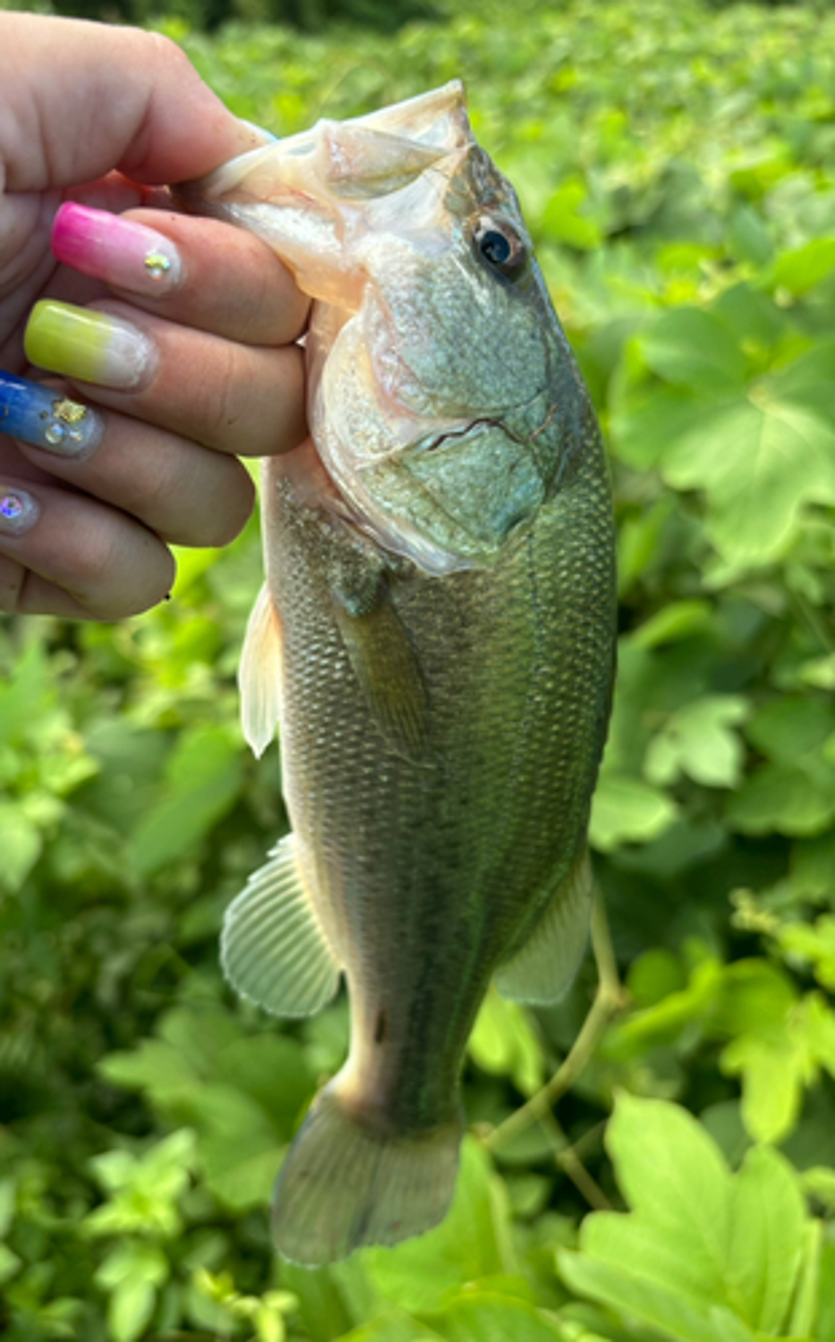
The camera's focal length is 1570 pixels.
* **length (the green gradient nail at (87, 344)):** 31mm
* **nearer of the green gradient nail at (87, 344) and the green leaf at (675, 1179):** the green gradient nail
